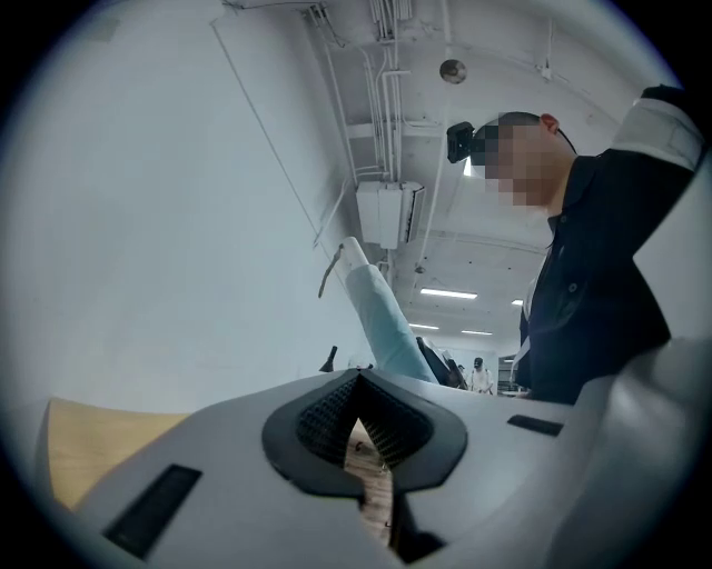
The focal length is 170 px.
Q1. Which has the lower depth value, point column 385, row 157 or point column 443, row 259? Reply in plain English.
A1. Point column 385, row 157 sits closer.

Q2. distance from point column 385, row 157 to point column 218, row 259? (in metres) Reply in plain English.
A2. Roughly 1.82 meters in a straight line.

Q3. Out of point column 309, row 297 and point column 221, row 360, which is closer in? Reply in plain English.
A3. Point column 221, row 360.

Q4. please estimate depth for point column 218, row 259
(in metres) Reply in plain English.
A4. It's roughly 0.63 meters from the lens.

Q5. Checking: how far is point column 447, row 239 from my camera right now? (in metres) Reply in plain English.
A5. Roughly 2.77 meters.

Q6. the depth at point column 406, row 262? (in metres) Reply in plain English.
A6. I'd estimate 3.69 meters.

